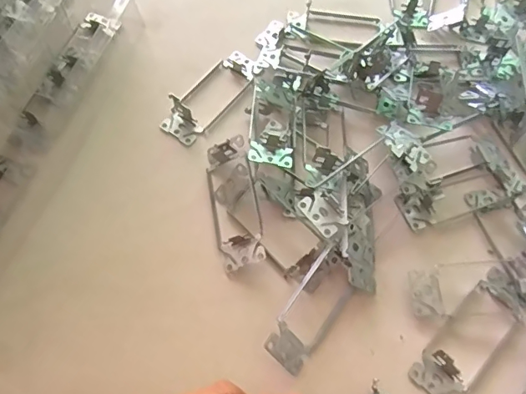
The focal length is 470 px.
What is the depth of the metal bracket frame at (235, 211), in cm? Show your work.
Opposite edges: (225, 140), (244, 265)
Real span ≈ 9.4 cm
Span in the image = √((244 − 225)² + (265 − 140)²) = 126 px
Distance = focal length × real span ÷ span in the image = 470 × 9.4 ÷ 126 = 35.1 cm
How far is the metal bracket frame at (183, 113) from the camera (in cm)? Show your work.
Opposite edges: (245, 55), (166, 133)
Real span ≈ 9.6 cm
Span in the image = √((245 − 166)² + (133 − 55)²) = 111 px
Distance = focal length × real span ÷ span in the image = 470 × 9.6 ÷ 111 = 40.6 cm
